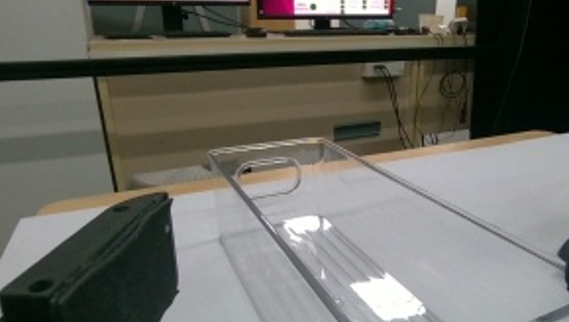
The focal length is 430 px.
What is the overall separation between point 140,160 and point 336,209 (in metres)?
1.249

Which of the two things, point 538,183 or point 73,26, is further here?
point 73,26

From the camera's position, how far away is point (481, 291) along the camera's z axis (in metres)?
0.207

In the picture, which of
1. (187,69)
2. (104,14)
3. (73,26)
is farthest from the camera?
(104,14)

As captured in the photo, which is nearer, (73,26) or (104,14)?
(73,26)

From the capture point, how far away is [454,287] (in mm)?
226

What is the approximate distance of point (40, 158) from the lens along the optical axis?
134.0cm

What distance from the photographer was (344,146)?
173.8 centimetres

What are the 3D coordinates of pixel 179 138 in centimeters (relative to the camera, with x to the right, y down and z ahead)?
(-35.3, -7.5, 150.0)

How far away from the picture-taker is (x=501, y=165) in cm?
50.5

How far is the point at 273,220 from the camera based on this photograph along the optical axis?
365mm

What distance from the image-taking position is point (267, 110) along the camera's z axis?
1.580 metres

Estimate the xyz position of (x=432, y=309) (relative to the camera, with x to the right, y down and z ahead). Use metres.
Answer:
(0.091, 0.090, 0.248)

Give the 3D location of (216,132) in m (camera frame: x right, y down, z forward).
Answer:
(-0.234, -0.099, 1.539)

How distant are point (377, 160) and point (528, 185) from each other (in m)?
0.227

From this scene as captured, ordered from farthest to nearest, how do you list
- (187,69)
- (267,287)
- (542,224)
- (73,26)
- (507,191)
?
(73,26)
(187,69)
(507,191)
(542,224)
(267,287)

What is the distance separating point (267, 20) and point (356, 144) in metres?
0.692

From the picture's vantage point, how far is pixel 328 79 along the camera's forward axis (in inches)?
63.66

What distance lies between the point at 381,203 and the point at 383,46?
4.629 feet

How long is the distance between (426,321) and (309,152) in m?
0.163

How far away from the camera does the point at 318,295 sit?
0.493ft

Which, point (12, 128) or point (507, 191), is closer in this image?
point (507, 191)

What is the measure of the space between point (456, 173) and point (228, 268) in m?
0.303
